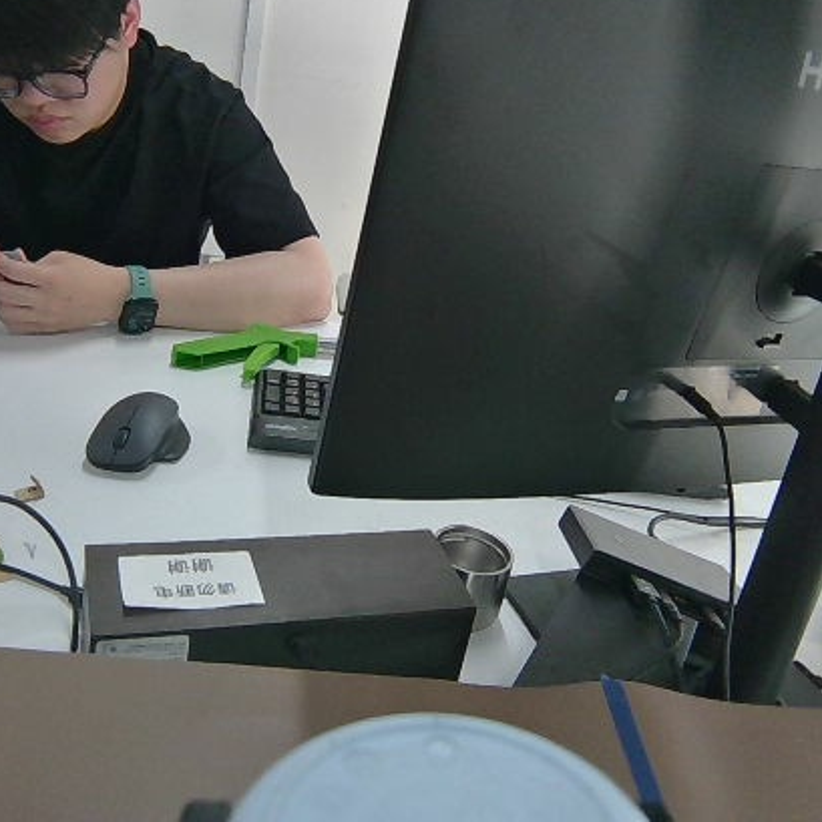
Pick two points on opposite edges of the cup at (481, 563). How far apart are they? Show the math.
Physical size ≈ 5.9 cm
Opposite edges: (467, 527), (499, 610)
Size in pixels = √((499 − 467)² + (610 − 527)²) = 89 px
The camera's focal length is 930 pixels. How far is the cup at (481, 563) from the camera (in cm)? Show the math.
Depth = focal length × physical size / size in pixels = 930 × 5.9 / 89 = 61.7 cm
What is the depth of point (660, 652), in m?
0.590
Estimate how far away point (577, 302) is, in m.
0.501
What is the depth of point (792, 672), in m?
0.642
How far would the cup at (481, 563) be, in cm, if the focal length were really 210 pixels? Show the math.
Depth = focal length × physical size / size in pixels = 210 × 5.9 / 89 = 13.9 cm
